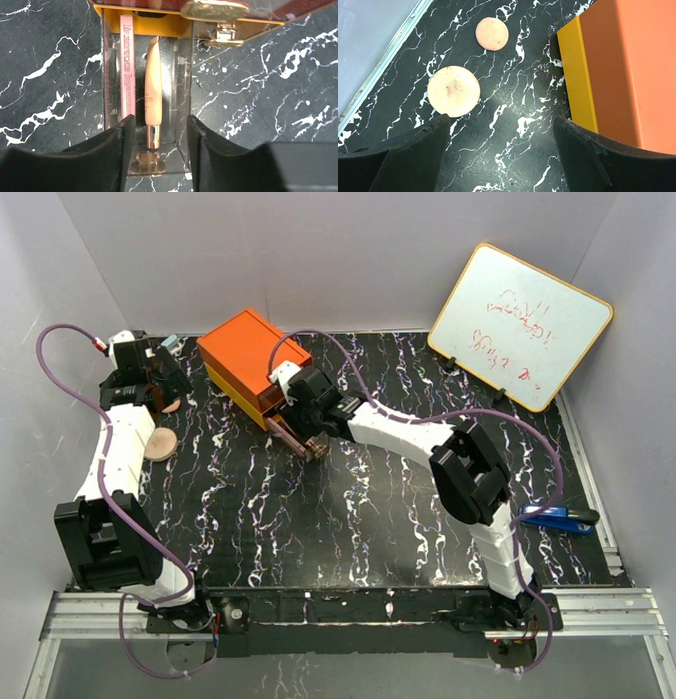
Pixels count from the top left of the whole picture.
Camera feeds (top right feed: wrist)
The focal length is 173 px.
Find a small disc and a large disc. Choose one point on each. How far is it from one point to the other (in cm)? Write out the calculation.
Small disc: at (492, 34), depth ~ 30.3 cm
Large disc: at (453, 91), depth ~ 29.4 cm
Difference in the image plane ~ 11.9 cm
Depth difference = 30.3 - 29.4 = 0.9 cm
Distance = sqrt(difference in the image plane**2 + depth difference**2) = sqrt(11.9**2 + 0.9**2) = 11.9 cm
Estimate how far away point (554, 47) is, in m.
0.336
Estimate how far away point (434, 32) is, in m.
0.300
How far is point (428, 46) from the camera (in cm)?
29.9
